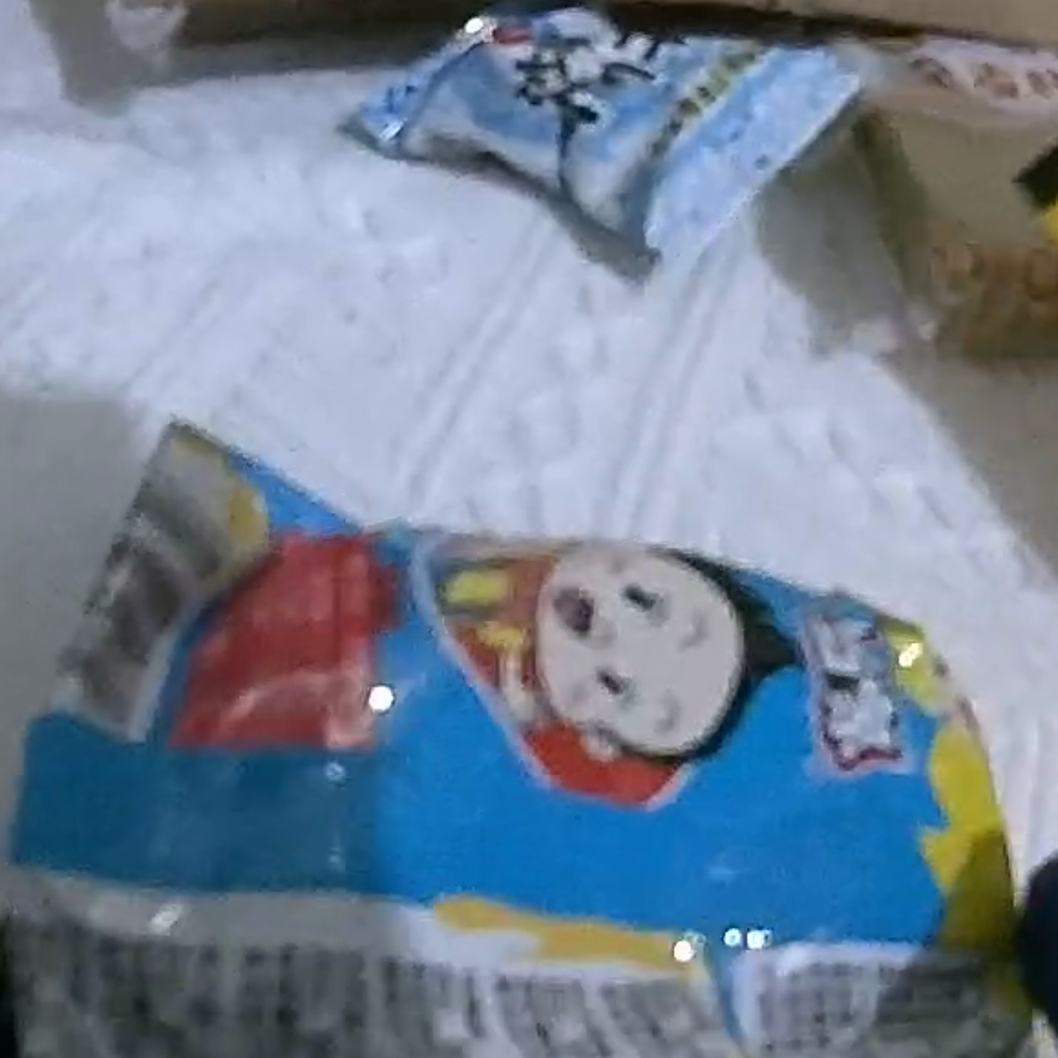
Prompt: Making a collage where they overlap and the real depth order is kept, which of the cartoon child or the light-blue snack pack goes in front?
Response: The cartoon child.

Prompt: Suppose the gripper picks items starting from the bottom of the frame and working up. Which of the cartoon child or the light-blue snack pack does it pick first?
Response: The cartoon child.

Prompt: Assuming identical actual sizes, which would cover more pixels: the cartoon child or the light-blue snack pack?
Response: The cartoon child.

